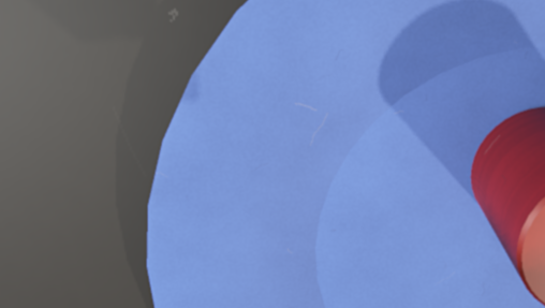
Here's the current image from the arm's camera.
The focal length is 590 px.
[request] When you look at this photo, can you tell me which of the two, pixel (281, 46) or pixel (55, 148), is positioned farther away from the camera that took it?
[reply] Pixel (55, 148)
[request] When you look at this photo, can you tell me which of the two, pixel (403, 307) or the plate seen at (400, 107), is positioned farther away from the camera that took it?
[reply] Pixel (403, 307)
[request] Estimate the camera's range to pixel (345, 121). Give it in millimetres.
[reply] 168 mm
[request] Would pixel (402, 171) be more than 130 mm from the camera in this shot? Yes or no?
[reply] Yes
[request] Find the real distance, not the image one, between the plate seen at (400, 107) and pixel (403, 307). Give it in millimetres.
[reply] 70 mm
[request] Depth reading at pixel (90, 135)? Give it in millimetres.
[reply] 182 mm
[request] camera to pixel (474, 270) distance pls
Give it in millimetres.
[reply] 187 mm
